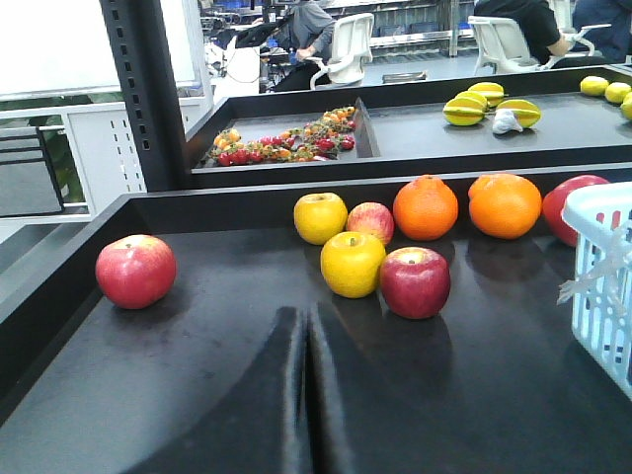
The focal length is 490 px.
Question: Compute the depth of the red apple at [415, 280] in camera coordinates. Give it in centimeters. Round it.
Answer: 54 centimeters

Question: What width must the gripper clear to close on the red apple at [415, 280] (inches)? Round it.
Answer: 3 inches

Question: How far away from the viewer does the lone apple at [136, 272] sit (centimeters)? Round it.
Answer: 60 centimeters

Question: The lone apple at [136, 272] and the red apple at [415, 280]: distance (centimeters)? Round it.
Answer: 33 centimeters

